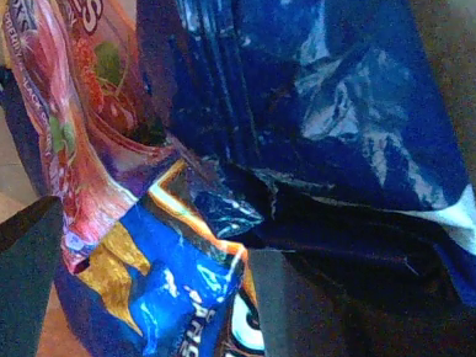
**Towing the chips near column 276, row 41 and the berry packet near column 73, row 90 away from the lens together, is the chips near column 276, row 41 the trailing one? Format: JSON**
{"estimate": "yes"}

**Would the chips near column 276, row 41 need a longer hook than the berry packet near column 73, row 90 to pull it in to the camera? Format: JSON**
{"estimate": "no"}

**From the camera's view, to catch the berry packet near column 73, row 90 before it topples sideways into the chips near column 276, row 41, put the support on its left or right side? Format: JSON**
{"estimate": "right"}

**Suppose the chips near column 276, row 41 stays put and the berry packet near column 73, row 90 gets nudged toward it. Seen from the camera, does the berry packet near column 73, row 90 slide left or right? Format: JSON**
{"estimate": "right"}

